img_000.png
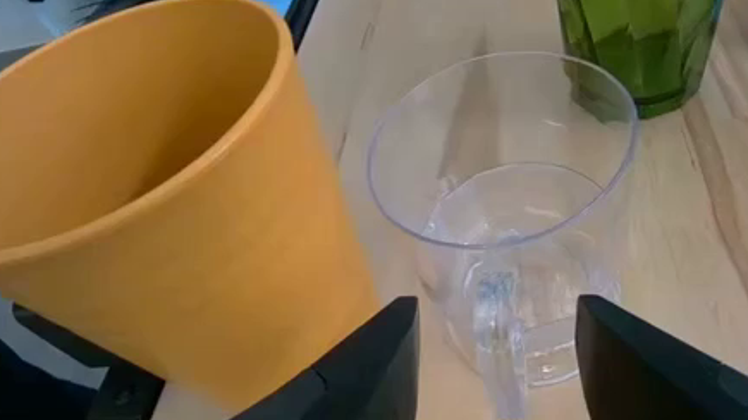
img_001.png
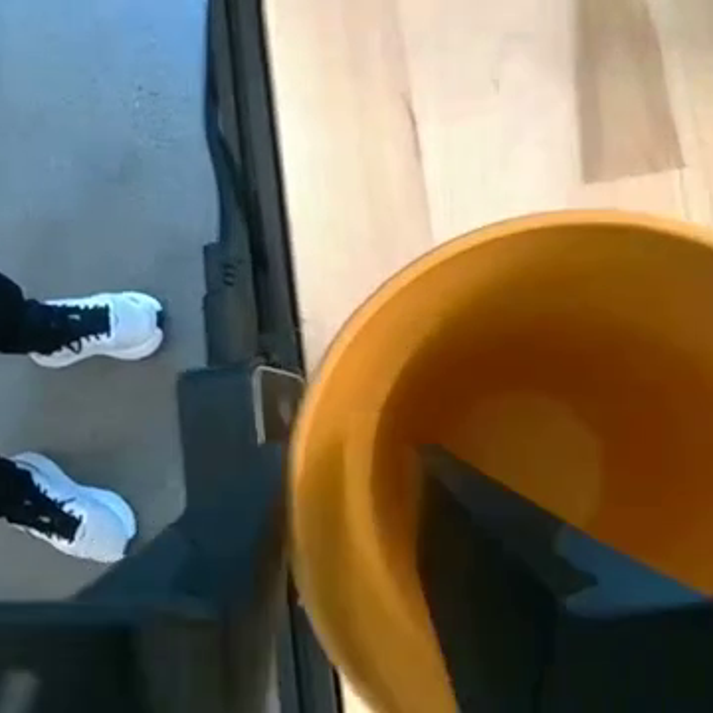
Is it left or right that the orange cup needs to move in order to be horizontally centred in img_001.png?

left

